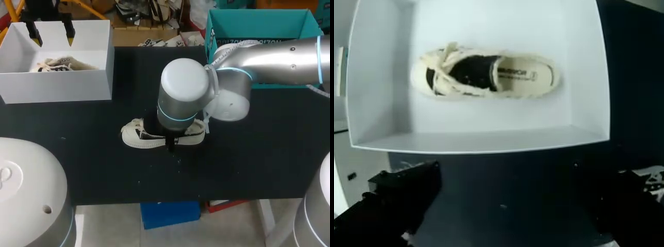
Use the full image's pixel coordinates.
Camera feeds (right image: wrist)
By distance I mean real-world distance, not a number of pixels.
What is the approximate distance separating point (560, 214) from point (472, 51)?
15.14 inches

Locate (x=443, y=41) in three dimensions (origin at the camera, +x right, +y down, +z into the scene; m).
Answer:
(-0.113, -0.164, 0.329)

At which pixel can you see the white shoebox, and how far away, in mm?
(380,61), 289 mm

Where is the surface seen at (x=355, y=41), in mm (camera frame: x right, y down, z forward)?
(-238, -124, 205)

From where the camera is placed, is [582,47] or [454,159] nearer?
[582,47]

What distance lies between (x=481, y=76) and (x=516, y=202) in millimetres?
271

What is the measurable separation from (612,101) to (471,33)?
1.080 feet

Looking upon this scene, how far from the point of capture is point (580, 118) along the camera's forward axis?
0.297 meters

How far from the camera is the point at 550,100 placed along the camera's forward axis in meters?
0.338

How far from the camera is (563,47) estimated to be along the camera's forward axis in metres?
0.323

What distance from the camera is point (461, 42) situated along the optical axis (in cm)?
32.8

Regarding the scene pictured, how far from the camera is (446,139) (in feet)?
0.943

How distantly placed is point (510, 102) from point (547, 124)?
0.275 ft

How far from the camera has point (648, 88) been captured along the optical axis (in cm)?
33.0

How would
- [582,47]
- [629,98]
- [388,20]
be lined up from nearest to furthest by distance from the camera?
1. [582,47]
2. [388,20]
3. [629,98]

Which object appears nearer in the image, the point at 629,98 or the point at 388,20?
the point at 388,20

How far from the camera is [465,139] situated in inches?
11.16

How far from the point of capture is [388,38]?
0.991ft
